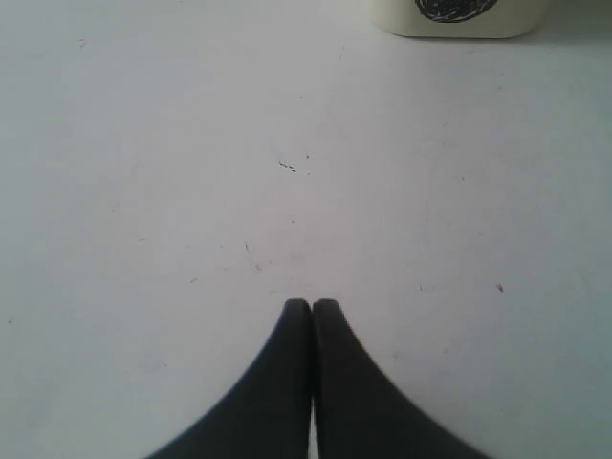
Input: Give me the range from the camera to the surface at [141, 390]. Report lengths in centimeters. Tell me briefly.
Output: The distance between the lens and the surface at [141, 390] is 22.3 centimeters.
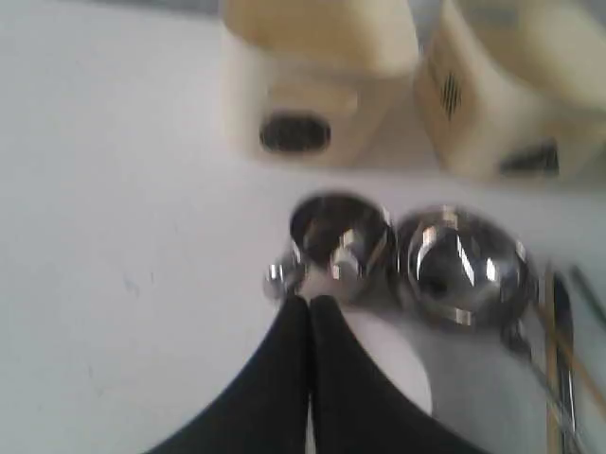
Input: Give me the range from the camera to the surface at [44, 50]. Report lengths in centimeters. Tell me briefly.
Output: The distance between the lens and the surface at [44, 50] is 53.5 centimeters.
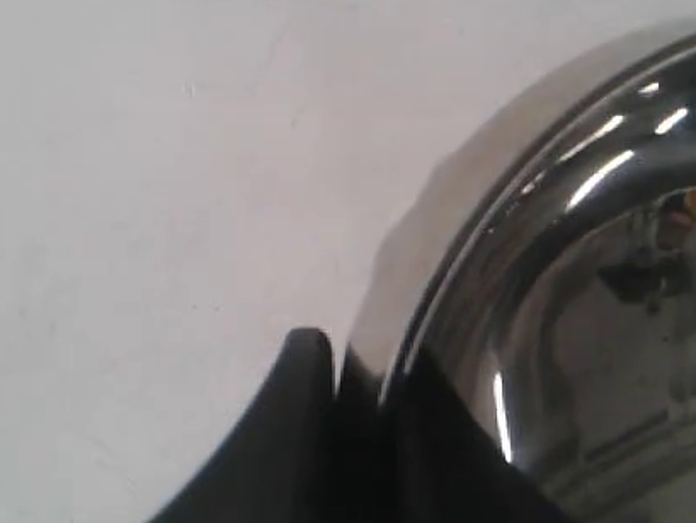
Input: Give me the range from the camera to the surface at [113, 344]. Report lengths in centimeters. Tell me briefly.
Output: The distance between the lens and the surface at [113, 344] is 18.1 centimeters.
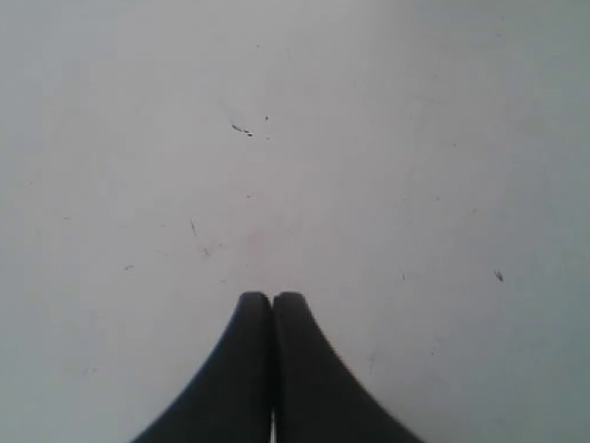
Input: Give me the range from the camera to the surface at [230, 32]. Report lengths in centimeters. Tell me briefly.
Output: The distance between the lens and the surface at [230, 32] is 37.2 centimeters.
